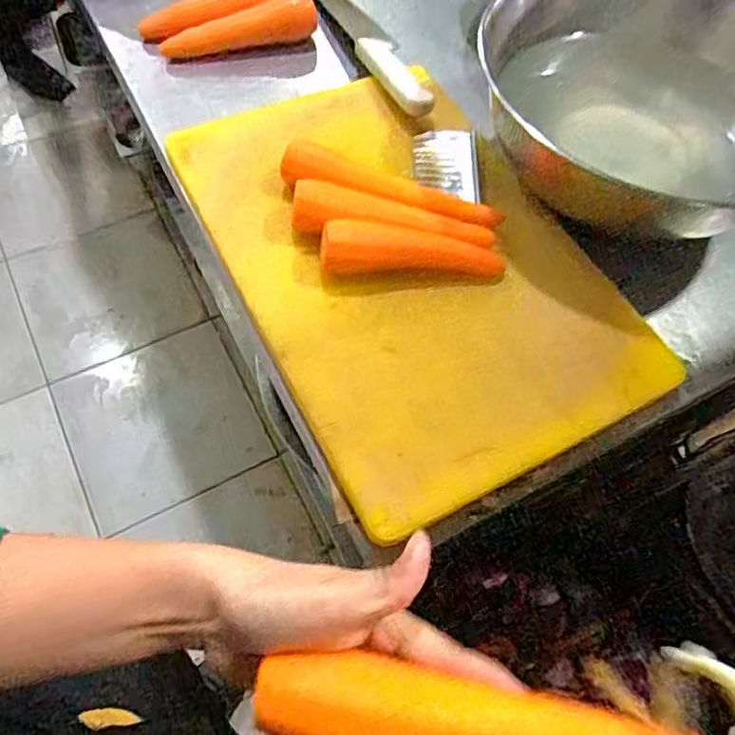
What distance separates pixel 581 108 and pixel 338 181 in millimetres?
296

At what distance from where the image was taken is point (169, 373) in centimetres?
146.0

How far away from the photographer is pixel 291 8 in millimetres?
698

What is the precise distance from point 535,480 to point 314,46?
22.60 inches

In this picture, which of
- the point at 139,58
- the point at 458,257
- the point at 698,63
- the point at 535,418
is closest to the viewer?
the point at 535,418

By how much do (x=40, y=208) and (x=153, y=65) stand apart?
3.988 feet

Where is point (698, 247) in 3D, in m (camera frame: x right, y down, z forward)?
(0.339, -0.123, 0.608)

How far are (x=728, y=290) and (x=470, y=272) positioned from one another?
0.26 metres

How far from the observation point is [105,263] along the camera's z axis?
1593mm

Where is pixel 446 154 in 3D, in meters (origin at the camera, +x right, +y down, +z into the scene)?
(0.082, -0.221, 0.614)

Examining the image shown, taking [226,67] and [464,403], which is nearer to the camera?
[464,403]

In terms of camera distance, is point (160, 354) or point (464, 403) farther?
point (160, 354)

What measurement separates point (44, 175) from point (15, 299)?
417 millimetres

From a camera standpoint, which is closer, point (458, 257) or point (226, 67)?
point (458, 257)

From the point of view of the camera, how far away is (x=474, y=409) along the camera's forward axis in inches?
18.56

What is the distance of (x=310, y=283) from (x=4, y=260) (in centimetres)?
145.2

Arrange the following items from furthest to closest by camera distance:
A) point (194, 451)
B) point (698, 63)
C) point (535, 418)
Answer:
point (194, 451) → point (698, 63) → point (535, 418)

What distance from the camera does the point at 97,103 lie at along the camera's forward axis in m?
1.61

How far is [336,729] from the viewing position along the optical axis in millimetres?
259

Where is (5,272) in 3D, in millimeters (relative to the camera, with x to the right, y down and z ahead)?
(-971, -256, 1589)

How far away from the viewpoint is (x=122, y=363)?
1.47 metres

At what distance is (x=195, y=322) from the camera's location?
1.47 meters

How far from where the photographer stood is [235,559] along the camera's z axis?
0.948ft
